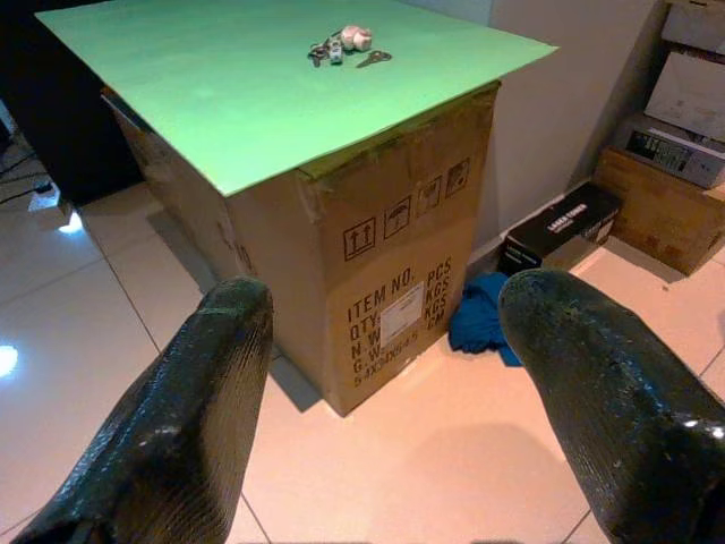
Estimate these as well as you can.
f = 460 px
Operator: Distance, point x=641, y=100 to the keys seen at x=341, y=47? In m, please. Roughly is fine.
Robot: 0.84
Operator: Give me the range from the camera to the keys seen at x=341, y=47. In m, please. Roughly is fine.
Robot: 0.55
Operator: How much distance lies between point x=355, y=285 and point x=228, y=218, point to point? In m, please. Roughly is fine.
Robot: 0.25
